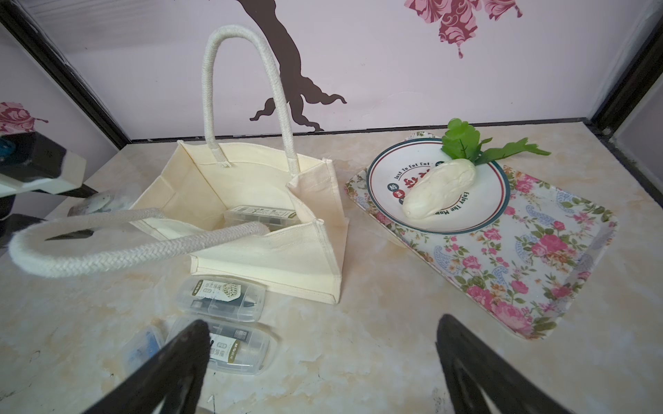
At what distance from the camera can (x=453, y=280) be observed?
29.7 cm

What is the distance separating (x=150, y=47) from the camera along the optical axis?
0.501 m

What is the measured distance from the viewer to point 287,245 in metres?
0.237

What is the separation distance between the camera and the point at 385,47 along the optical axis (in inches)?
17.70

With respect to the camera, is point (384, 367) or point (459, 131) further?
point (459, 131)

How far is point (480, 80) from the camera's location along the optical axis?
46.4 cm

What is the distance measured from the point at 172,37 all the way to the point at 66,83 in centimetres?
34.4

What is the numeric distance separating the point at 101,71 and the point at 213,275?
62.4 centimetres

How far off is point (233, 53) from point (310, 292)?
0.494 metres

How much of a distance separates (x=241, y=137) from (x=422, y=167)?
478 mm

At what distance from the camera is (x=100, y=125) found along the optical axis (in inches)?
25.05

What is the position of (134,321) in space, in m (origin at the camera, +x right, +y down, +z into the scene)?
(-0.282, 0.152, 0.325)

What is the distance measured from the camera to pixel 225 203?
1.283 ft

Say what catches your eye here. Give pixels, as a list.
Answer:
- clear compass set case (261, 215)

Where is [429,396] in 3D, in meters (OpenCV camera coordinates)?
(0.095, 0.172, 0.237)

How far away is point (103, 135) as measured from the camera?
655 mm

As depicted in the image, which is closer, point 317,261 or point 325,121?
point 317,261

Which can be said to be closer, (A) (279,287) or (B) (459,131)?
(A) (279,287)
